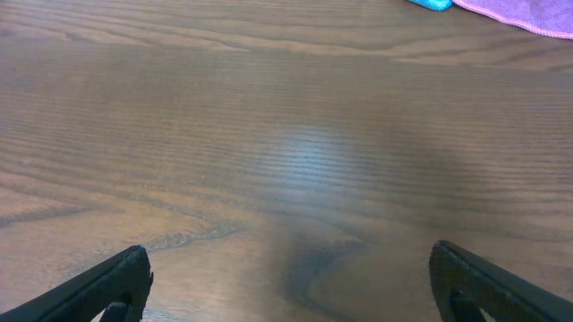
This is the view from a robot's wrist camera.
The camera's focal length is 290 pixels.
Prompt: What left/right and up/down correction puts the purple cloth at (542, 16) dead ahead of the jaws (centimetres)?
Response: right: 25.9 centimeters and up: 8.2 centimeters

Prompt: remaining fingertip advance to the purple cloth (centimetres)?
Response: 25.6 centimeters

